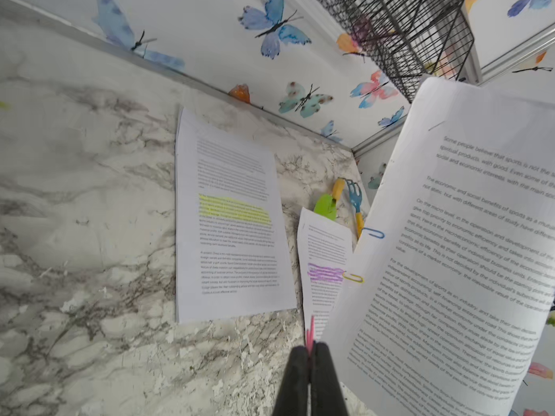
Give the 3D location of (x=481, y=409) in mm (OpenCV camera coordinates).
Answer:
(148, 136, 181)

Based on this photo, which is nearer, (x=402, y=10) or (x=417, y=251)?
(x=417, y=251)

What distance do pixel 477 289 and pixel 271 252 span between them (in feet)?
1.093

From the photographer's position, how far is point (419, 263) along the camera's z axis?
7.55 inches

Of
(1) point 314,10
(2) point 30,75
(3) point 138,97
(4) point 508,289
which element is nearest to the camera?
(4) point 508,289

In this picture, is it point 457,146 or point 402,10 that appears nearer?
point 457,146

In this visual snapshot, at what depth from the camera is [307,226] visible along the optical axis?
22.40 inches

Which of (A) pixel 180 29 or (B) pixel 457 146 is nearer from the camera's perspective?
(B) pixel 457 146

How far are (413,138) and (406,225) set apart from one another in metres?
0.067

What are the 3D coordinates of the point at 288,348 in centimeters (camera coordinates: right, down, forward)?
(1.9, 20.9, 42.6)

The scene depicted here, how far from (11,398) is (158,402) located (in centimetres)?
11.5

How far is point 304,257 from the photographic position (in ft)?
1.727

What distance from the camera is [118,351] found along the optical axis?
0.920 feet

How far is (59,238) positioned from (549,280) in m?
0.406

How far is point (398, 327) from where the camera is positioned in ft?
0.655

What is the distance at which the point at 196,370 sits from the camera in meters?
0.324

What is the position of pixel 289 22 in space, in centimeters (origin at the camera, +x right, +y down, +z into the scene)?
(2.2, -29.7, 45.3)

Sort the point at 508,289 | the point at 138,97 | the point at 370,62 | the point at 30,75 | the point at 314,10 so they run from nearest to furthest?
the point at 508,289 < the point at 30,75 < the point at 138,97 < the point at 314,10 < the point at 370,62

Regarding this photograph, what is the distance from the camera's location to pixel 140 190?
0.350 meters

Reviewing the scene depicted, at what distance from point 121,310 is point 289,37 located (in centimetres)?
46.7

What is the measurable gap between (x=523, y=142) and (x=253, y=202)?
0.382 m

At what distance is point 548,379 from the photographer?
0.600m

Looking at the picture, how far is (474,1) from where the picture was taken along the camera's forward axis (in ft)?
1.560
